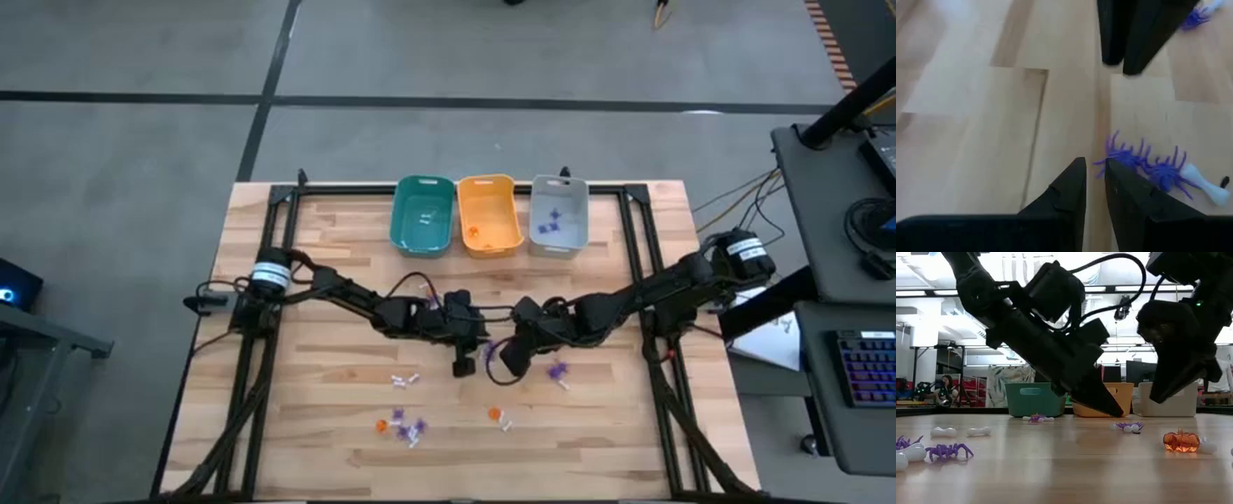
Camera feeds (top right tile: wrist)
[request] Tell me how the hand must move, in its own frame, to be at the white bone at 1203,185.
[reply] right: 57 mm / down: 14 mm / forward: 5 mm
